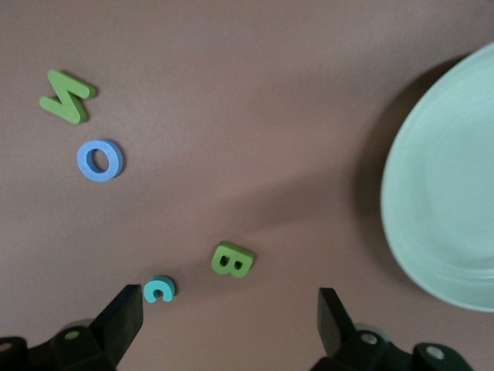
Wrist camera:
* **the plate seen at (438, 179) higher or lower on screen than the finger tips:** Higher.
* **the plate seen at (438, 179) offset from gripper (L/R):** Right: 153 mm.
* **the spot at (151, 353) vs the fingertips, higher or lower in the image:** Lower.
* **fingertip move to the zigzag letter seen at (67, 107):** Left: 124 mm, up: 117 mm, forward: 65 mm.
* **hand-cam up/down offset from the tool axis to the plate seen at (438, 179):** Up: 64 mm.
